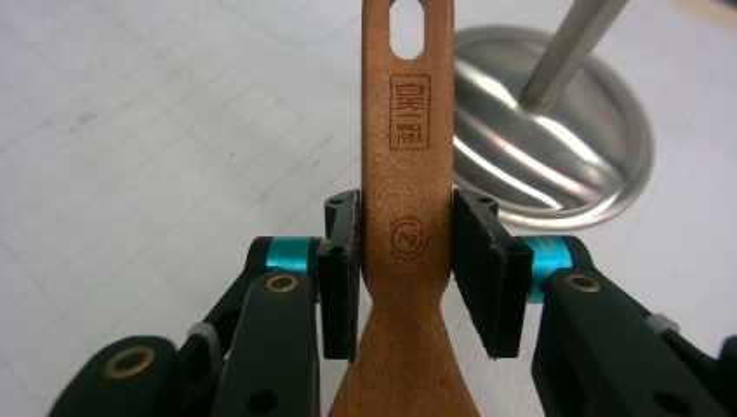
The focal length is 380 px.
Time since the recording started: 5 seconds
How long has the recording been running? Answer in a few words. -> 5 seconds
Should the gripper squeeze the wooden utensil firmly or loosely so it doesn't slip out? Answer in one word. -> Firmly
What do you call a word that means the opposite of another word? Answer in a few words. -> An antonym
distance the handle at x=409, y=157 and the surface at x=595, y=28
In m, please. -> 0.131 meters
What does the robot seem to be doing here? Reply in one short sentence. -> The gripper is holding a wooden utensil between its two black fingers.
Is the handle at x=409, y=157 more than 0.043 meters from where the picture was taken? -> Yes
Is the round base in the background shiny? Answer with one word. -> Yes
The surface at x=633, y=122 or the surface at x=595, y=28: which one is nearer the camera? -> The surface at x=595, y=28
